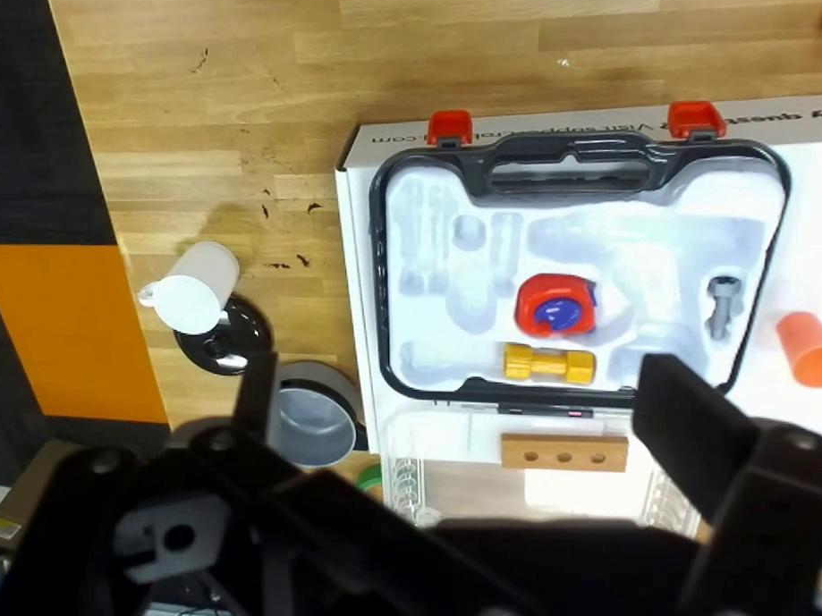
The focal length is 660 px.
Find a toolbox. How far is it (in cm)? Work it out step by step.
Pixel: (571, 246)
Edges: (374, 265), (771, 250)
Size in pixels = √((771 - 374)² + (265 - 250)²) = 397 px
Physical size ≈ 28.3 cm
Distance from the camera = focal length · physical size / size in pixels = 660 · 28.3 / 397 = 47.0 cm
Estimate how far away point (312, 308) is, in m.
0.764
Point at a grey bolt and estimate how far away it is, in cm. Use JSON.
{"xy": [725, 286], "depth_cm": 47.3}
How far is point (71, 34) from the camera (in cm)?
64.2
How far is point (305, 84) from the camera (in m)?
0.622
